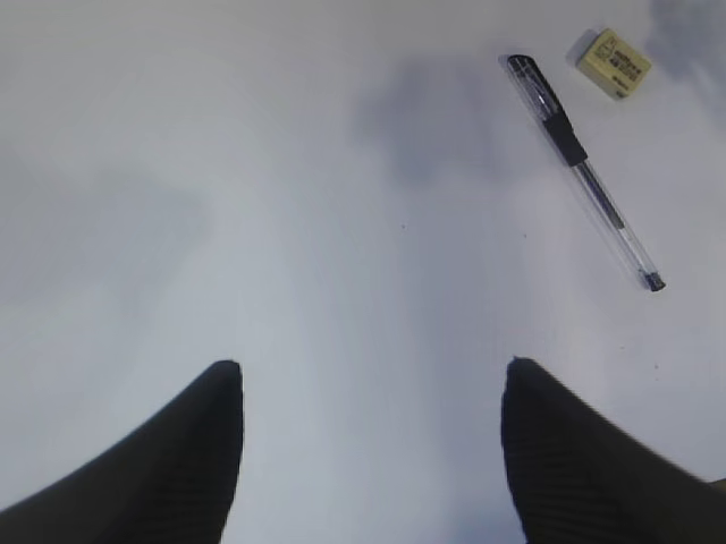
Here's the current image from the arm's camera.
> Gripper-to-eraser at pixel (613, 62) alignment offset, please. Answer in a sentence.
Move 12.9 cm to the right and 6.0 cm up.
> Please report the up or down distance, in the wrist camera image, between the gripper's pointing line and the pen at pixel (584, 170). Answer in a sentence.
Offset is 0.5 cm up.
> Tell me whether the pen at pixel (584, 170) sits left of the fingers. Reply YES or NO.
NO.
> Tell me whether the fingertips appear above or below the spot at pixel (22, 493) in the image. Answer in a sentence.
The fingertips appear above the spot at pixel (22, 493) in the image.
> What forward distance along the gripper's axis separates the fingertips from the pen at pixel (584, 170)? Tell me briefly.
Looks like 20.5 cm.
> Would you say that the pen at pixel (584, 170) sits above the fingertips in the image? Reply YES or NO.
YES.
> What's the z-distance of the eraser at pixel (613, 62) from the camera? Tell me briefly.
Depth: 30.0 cm.
